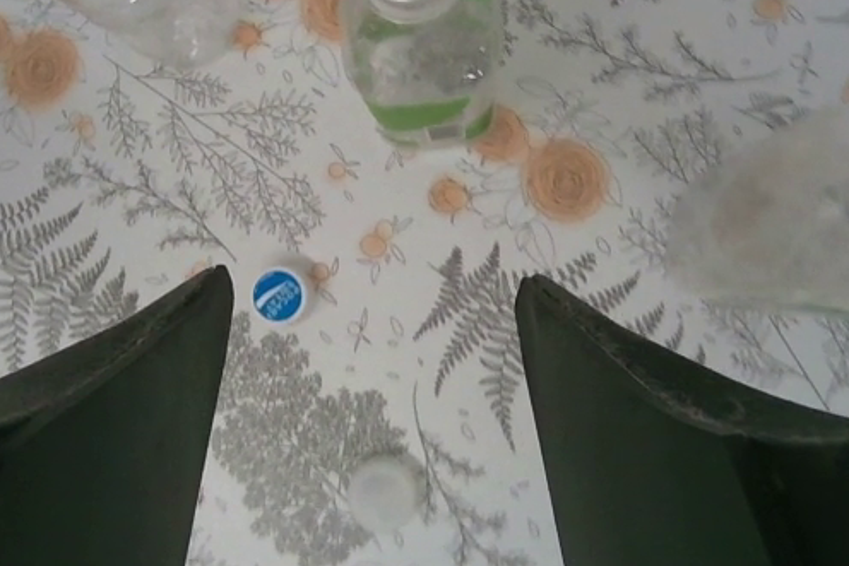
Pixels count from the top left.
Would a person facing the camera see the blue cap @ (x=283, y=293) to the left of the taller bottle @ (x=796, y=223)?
no
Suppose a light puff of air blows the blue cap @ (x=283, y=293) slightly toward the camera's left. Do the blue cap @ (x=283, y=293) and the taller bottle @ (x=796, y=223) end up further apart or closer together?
further apart
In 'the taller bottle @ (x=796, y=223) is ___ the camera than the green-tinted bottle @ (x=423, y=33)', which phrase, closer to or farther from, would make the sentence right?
farther from
